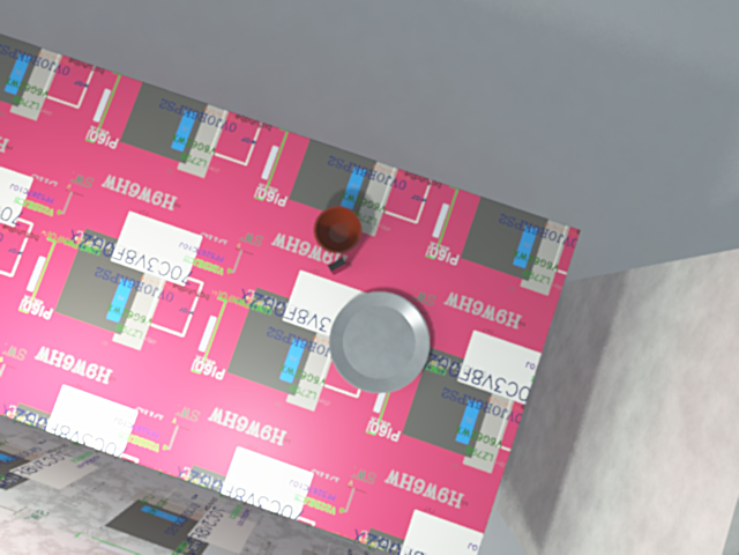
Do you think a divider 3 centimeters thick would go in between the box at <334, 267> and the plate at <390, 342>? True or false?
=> True.
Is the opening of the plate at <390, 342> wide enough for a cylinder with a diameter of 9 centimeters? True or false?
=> True.
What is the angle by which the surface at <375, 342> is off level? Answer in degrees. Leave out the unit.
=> 0
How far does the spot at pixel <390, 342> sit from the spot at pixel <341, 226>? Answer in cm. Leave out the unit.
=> 25
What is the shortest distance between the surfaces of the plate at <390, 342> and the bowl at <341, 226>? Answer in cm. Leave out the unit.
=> 9
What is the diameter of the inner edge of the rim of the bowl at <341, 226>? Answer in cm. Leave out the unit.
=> 8
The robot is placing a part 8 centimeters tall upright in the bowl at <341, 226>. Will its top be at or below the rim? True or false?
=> False.
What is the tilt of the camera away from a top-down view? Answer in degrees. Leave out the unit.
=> 4
